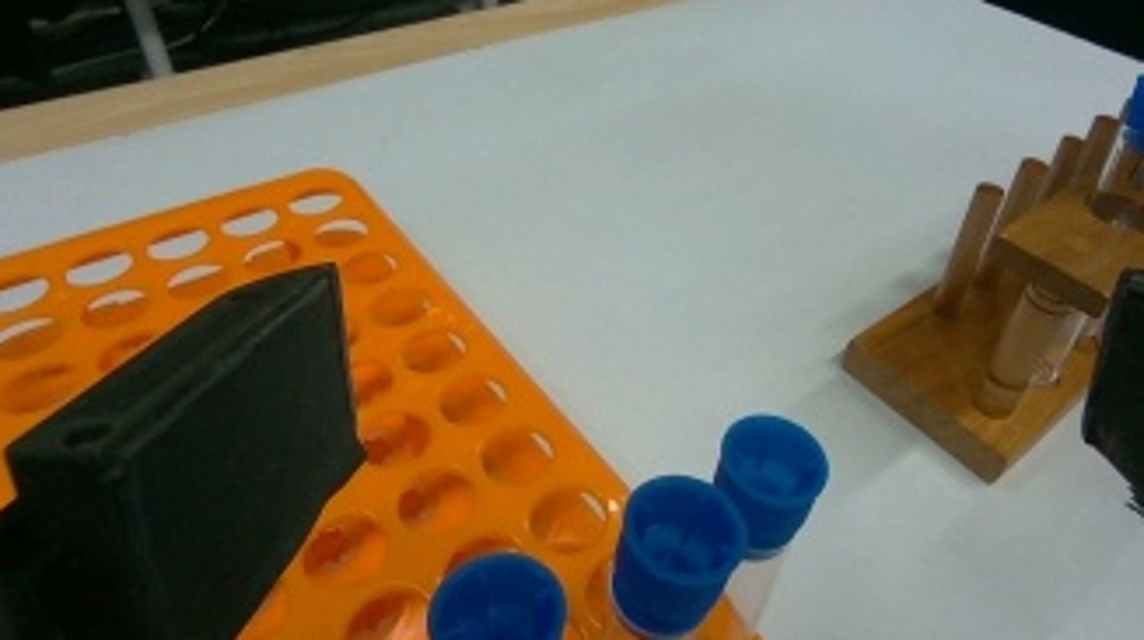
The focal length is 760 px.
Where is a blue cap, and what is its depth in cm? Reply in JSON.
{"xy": [495, 620], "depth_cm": 9.0}
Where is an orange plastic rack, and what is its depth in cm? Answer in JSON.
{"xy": [484, 480], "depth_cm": 18.6}
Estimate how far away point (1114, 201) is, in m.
0.24
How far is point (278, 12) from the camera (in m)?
1.98
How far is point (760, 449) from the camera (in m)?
0.12
